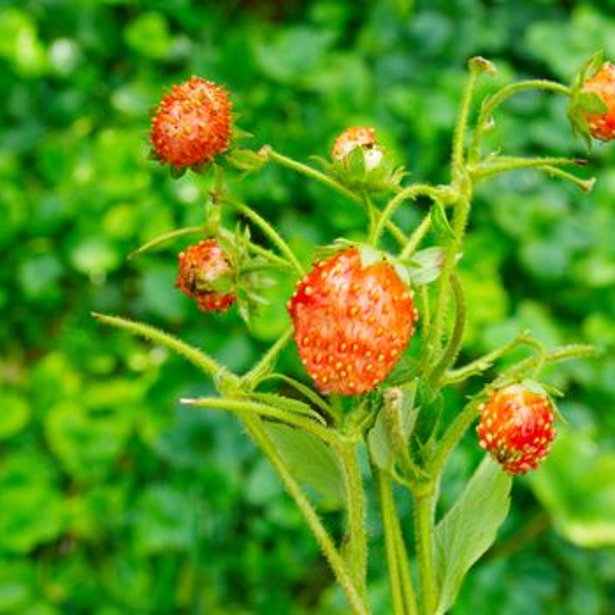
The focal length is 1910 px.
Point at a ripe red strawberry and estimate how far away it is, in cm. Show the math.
Location: (350, 322)
Opposite edges: (345, 394), (357, 250)
Apparent size = sqrt((357 - 345)^2 + (394 - 250)^2) = 144 px
Real size: about 1.6 cm
Depth = focal length * real size / apparent size = 1910 * 1.6 / 144 = 21.2 cm
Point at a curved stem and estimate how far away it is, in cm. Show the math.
Location: (266, 413)
Opposite edges: (180, 399), (340, 438)
Apparent size = sqrt((340 - 180)^2 + (438 - 399)^2) = 165 px
Real size: about 1.9 cm
Depth = focal length * real size / apparent size = 1910 * 1.9 / 165 = 22.0 cm
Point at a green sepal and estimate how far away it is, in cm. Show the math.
Location: (584, 99)
Opposite edges: (586, 146), (594, 51)
Apparent size = sqrt((594 - 586)^2 + (146 - 51)^2) = 95 px
Real size: about 1.1 cm
Depth = focal length * real size / apparent size = 1910 * 1.1 / 95 = 22.1 cm
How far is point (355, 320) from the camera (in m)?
0.216
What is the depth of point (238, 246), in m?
0.234
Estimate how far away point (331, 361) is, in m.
0.217
